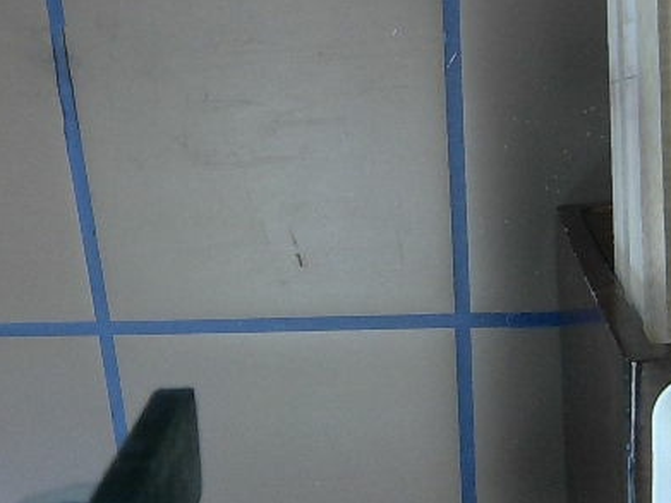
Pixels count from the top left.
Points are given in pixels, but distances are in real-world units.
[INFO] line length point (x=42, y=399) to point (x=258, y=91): 11 inches
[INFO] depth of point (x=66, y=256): 21 inches
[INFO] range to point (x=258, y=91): 19 inches
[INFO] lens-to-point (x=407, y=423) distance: 21 inches
